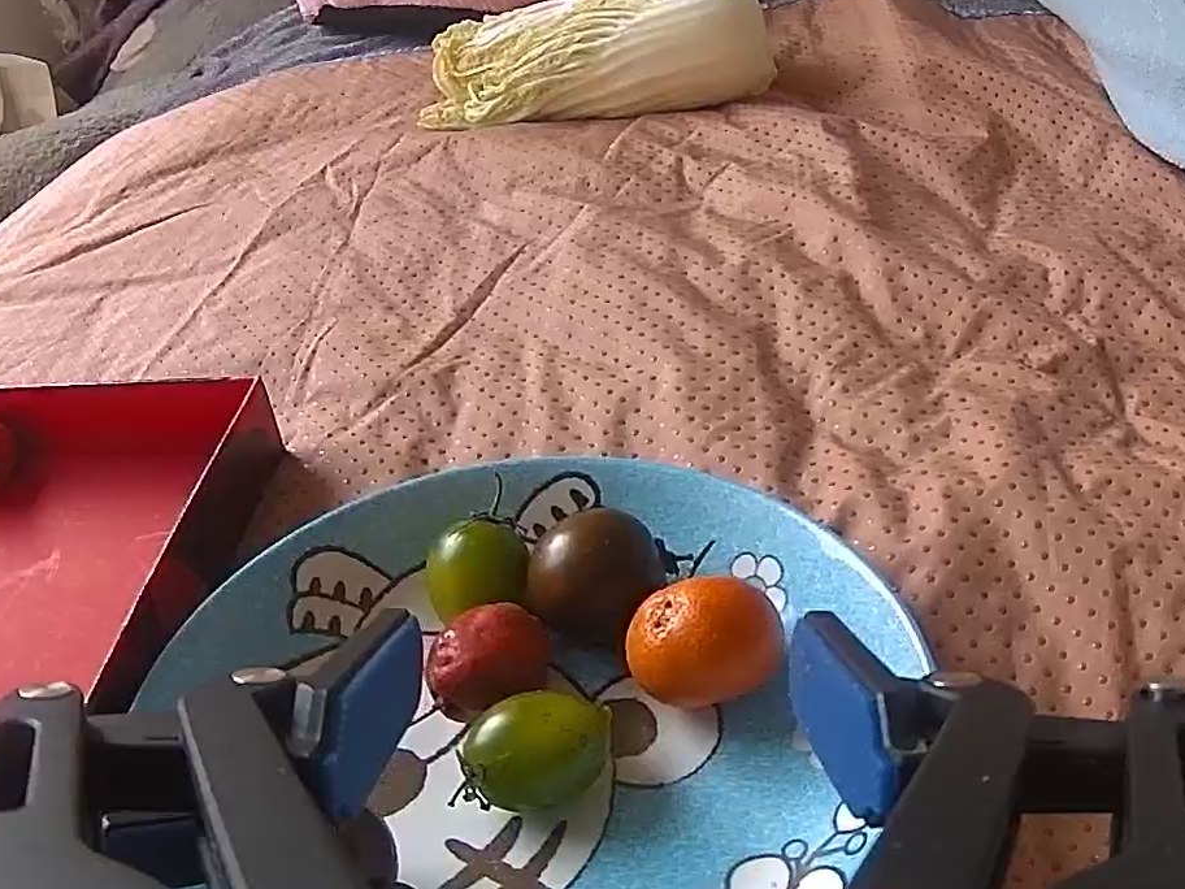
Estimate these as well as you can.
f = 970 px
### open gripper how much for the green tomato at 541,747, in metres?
0.035 metres

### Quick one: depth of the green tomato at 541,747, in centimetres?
I'd estimate 21.5 centimetres.

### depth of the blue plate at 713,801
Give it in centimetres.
Approximately 22.0 centimetres.

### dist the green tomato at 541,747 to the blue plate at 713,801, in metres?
About 0.045 metres, straight-line.

